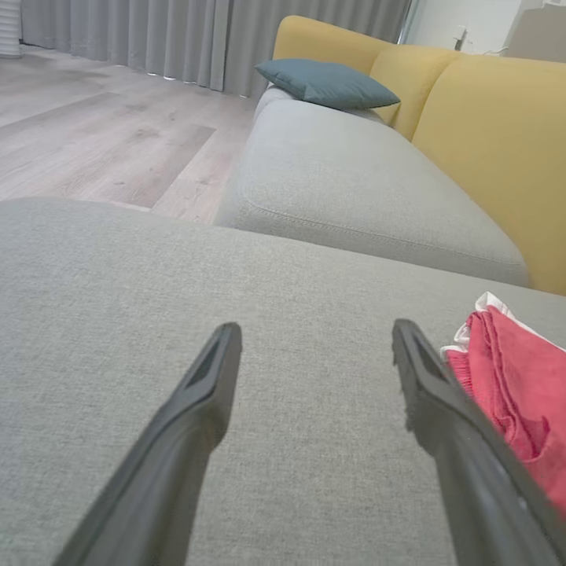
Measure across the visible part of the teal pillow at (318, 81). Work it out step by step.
True size ≈ 65.6 cm
Edges: (256, 66), (398, 101)
Size in pixels = √((398 − 256)² + (101 − 66)²) = 146 px
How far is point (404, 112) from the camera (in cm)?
165.3
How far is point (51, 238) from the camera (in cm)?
33.0
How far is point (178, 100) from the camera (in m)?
2.617
